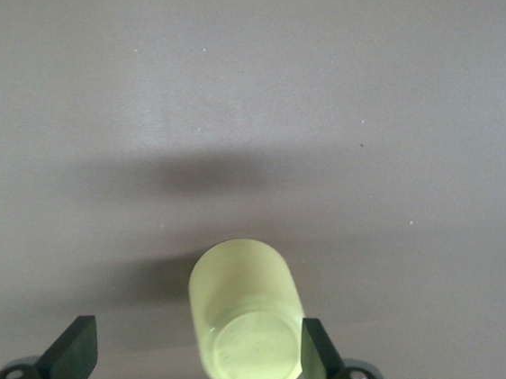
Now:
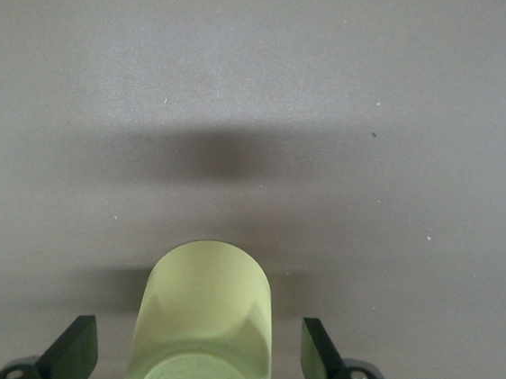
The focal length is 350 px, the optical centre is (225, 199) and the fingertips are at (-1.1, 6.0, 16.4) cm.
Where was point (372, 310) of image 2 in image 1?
[372, 283]
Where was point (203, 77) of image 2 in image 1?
[227, 110]
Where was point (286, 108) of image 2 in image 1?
[293, 129]
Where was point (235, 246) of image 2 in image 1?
[259, 240]
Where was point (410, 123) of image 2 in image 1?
[388, 135]
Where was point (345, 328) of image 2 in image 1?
[352, 300]
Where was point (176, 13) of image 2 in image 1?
[204, 63]
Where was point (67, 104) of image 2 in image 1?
[119, 137]
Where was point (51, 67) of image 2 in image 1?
[106, 109]
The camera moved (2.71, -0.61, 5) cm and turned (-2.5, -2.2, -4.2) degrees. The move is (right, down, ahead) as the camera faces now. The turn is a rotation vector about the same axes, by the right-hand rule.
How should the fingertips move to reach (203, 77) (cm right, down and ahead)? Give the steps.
In image 1: (227, 110)
Lens distortion: small
Without the rotation = (227, 110) rotated by (2.5, 2.2, 4.2) degrees = (248, 94)
Parallax in x = 248 - 203 = 45 px
Pixels from centre = 248 - 225 = 23 px
Depth = (focal length * move right - pixels from centre * move ahead) / parallax = (350 * 2.71 - 23 * 5) / 45 = (948.5 - 115) / 45 = 833.5 / 45 = 18.5 cm
Right of the camera = (x - centre x) * depth / focal length = (203 - 225) * 18.5 / 350 = -1.2 cm
Down from the camera = (y - centre y) * depth / focal length = (77 - 199) * 18.5 / 350 = -6.4 cm
From the fingertips = (right, down, depth) - fingertips = (-1.2, -6.4, 18.5) - (-1.1, 6.0, 16.4) = (-0.1, -12.4, 2.1) cm
If I closed now, would that point be between the fingertips? no
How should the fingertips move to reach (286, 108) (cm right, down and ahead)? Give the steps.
In image 1: (293, 129)
Lens distortion: small
Without the rotation = (293, 129) rotated by (2.5, 2.2, 4.2) degrees = (313, 118)
Parallax in x = 313 - 286 = 27 px
Pixels from centre = 313 - 225 = 88 px
Depth = (focal length * move right - pixels from centre * move ahead) / parallax = (350 * 2.71 - 88 * 5) / 27 = (948.5 - 440) / 27 = 508.5 / 27 = 18.8 cm
Right of the camera = (x - centre x) * depth / focal length = (286 - 225) * 18.8 / 350 = 3.3 cm
Down from the camera = (y - centre y) * depth / focal length = (108 - 199) * 18.8 / 350 = -4.9 cm
From the fingertips = (right, down, depth) - fingertips = (3.3, -4.9, 18.8) - (-1.1, 6.0, 16.4) = (4.4, -10.9, 2.4) cm
If I closed now, would that point be between the fingertips? no
